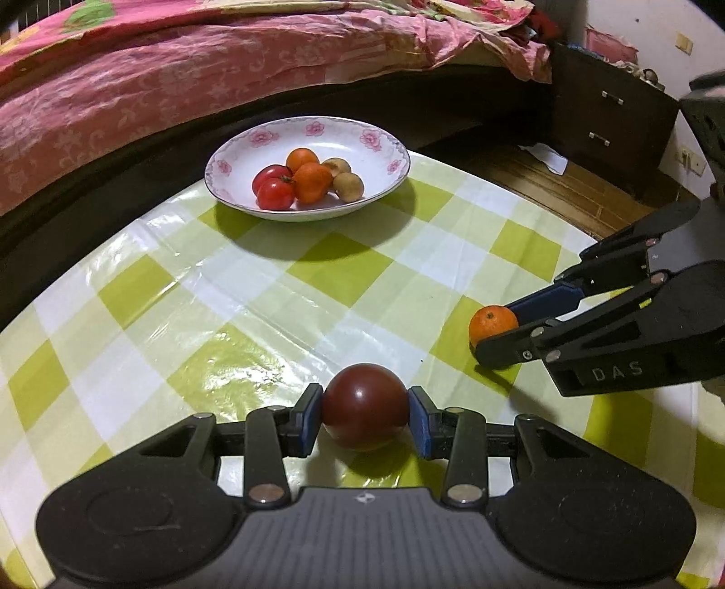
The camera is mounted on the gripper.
Q: What depth would a depth sensor at the camera report for the dark tomato near x=364, y=405? I need it in cm.
A: Roughly 12.5 centimetres
Q: Work out how far point x=436, y=442 is from the camera's viewpoint. I need it in cm.
A: Roughly 10.1 centimetres
Q: When you look at this photo, can you tell me which of the two, point x=115, y=267 or point x=380, y=55, is positioned farther away from the camera that took it?
A: Point x=380, y=55
Q: Need the closer of point x=264, y=349 and point x=281, y=195 to the camera.
A: Point x=264, y=349
